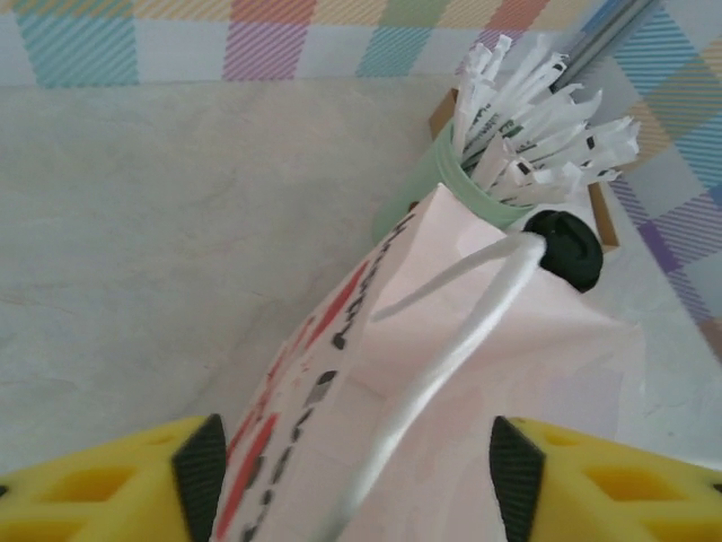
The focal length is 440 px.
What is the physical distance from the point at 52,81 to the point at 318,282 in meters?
0.32

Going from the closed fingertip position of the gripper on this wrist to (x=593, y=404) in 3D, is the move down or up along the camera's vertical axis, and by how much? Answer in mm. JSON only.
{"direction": "down", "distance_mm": 26}

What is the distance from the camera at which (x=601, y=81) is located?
0.74 metres

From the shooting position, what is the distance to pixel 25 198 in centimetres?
37.3

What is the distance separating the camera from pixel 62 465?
0.225 ft

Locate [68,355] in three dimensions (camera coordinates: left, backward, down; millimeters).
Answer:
(222, -340, 64)

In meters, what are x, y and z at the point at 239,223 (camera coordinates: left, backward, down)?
(0.114, -0.438, -0.049)

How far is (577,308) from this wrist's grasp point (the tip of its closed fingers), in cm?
15.1

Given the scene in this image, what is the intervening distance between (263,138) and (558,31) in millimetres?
510

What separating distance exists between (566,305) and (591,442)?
0.453 ft

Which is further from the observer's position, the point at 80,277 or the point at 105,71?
the point at 105,71

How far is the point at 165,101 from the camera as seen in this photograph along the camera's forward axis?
46.3 centimetres

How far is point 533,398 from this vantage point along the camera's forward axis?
237 millimetres

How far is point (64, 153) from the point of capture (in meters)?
0.40

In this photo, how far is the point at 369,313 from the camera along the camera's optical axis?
15.6 centimetres

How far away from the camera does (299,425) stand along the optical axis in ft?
0.49

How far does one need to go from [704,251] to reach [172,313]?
2.489 ft

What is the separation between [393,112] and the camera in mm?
583

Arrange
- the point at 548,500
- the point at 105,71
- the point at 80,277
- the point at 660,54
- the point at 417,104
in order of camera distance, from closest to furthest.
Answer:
the point at 548,500 → the point at 80,277 → the point at 105,71 → the point at 417,104 → the point at 660,54

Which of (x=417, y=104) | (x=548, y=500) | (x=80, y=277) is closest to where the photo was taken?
(x=548, y=500)

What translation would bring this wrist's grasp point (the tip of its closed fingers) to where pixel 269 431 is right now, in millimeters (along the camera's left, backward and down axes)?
(37, -97, 33)

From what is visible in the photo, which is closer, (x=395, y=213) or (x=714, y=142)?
(x=395, y=213)

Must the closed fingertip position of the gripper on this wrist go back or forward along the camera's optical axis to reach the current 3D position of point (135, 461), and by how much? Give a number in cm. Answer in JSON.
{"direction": "back", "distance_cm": 2.2}

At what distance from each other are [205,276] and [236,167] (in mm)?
127

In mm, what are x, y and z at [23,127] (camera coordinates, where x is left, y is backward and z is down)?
(300, -397, -132)

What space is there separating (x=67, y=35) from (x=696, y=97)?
795 mm

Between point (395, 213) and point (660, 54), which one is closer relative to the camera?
point (395, 213)
